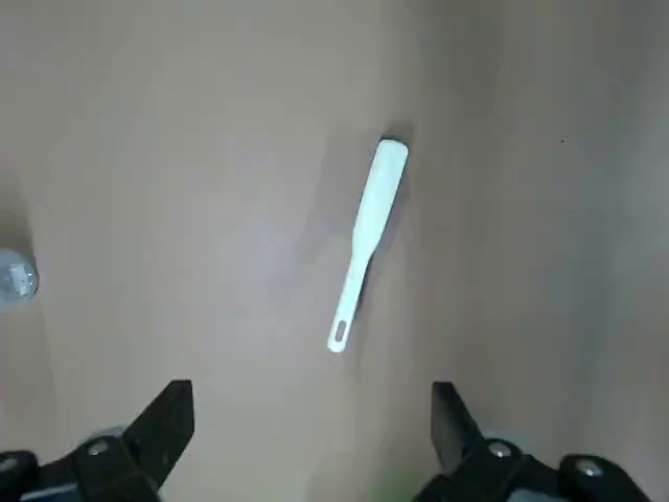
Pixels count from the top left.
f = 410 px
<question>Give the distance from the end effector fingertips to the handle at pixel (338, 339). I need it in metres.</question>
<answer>Approximately 0.387 m.</answer>
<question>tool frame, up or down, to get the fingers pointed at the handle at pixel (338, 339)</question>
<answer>Down.</answer>
